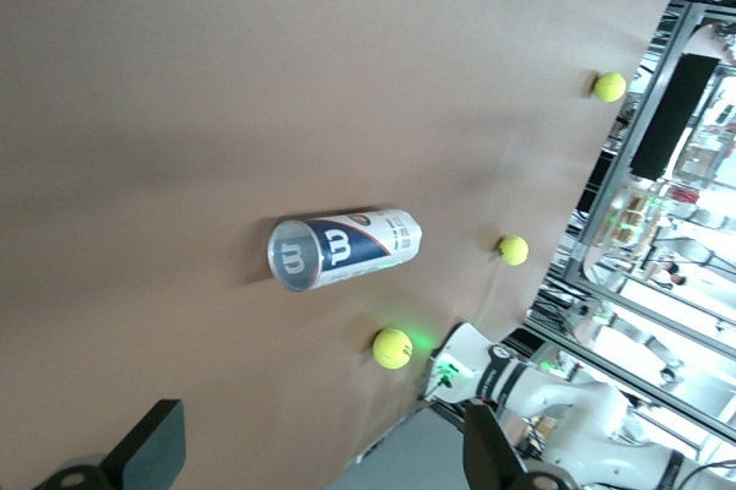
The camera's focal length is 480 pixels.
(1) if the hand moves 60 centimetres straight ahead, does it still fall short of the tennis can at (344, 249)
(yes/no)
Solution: no
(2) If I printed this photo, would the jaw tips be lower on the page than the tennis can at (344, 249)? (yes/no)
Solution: yes
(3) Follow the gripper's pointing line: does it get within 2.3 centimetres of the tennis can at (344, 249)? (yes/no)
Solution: no
